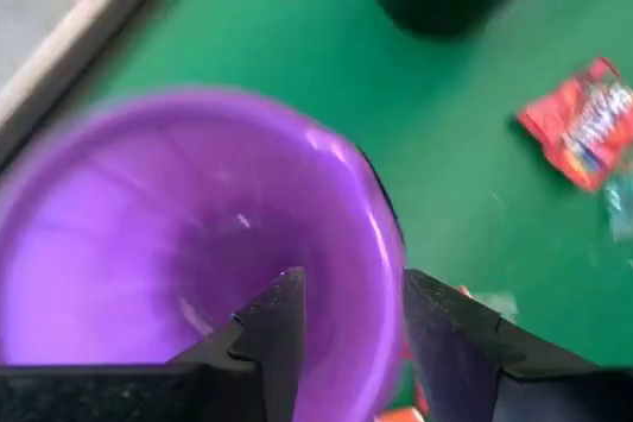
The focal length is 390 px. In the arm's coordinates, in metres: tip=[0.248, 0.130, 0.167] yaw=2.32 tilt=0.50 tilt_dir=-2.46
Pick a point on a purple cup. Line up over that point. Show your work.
Purple cup: at (176, 239)
Where the gripper would land: (327, 279)
Error right in the image: about -0.104 m
Error up in the image: about 0.027 m
Image right, in the arm's axes = (cos(yaw), sin(yaw)) = (cos(2.32), sin(2.32)) = (-0.681, 0.732)
Image up, in the arm's axes = (-sin(yaw), cos(yaw)) = (-0.732, -0.681)
Move = error right * image right + error up * image up = -0.104 * (-0.681, 0.732) + 0.027 * (-0.732, -0.681) = (0.051, -0.095) m
Goal = tip + move = (0.248, 0.130) + (0.051, -0.095) = (0.299, 0.035) m
Distance to move = sqrt(0.051^2 + (-0.095)^2) = 0.108 m
Lined up before the move (within 0.02 m)? 0.108 >= 0.02, so no
